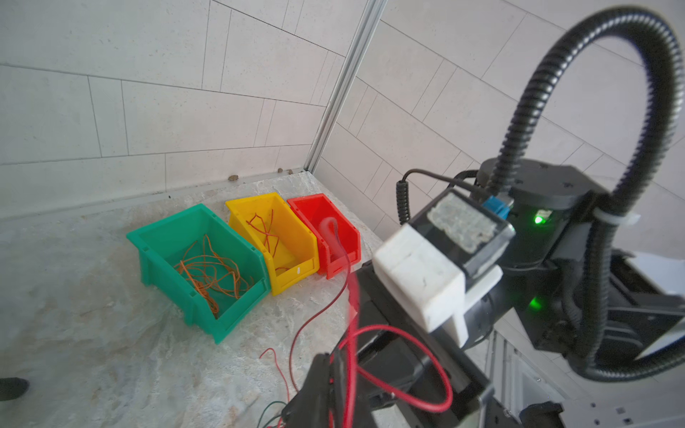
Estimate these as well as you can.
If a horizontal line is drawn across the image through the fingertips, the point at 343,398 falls below it.
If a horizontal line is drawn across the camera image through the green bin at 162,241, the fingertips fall below it.
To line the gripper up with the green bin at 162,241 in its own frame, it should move 25.9 centimetres left and 9.8 centimetres down.
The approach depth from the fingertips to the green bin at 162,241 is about 25.2 centimetres.
